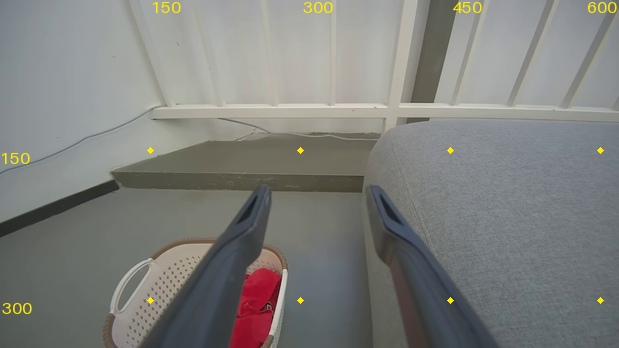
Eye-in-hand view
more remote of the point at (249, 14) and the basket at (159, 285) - the point at (249, 14)
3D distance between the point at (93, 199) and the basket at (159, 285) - 62.2 cm
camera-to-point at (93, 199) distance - 84.1 cm
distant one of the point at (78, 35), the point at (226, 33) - the point at (226, 33)
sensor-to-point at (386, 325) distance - 30.6 cm
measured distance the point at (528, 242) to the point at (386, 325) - 19.4 cm
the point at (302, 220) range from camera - 72.7 cm
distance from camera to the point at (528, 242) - 22.4 cm
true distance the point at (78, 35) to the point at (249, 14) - 52.8 cm
